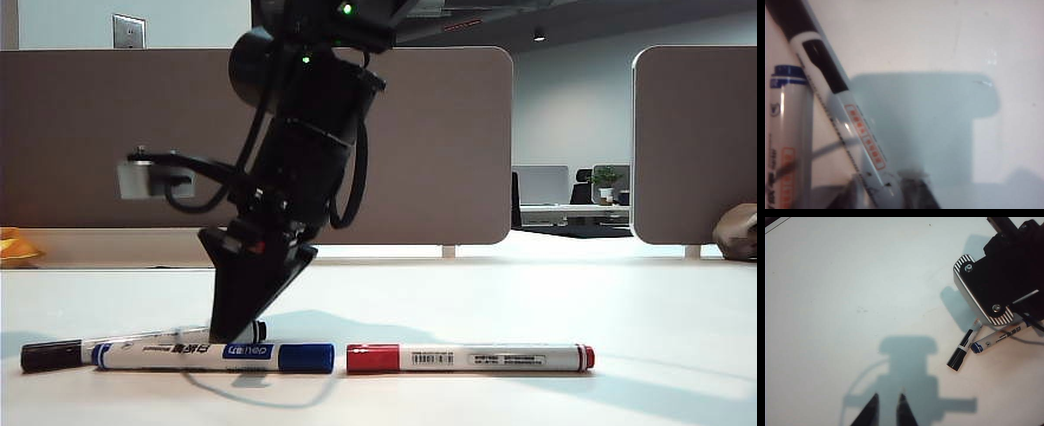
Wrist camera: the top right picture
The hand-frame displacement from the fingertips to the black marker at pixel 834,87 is 3 centimeters to the left, 4 centimeters up and 2 centimeters forward.
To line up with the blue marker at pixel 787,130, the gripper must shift left.
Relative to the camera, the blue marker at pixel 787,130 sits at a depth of 9 centimeters.
